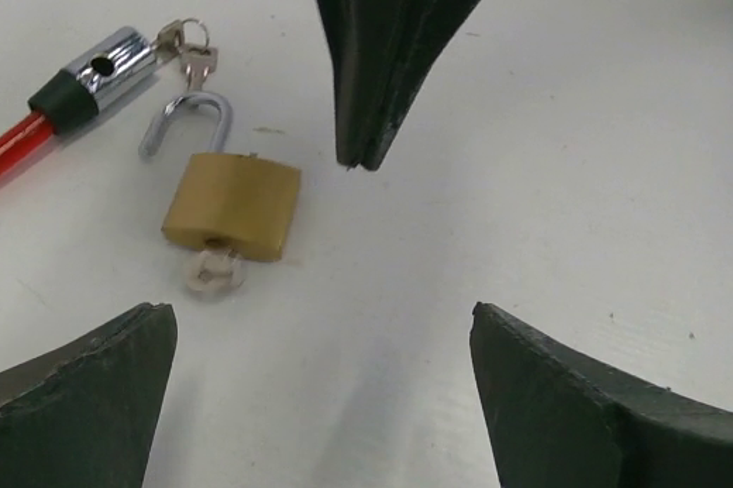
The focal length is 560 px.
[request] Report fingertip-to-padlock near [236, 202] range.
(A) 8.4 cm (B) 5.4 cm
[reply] (A)
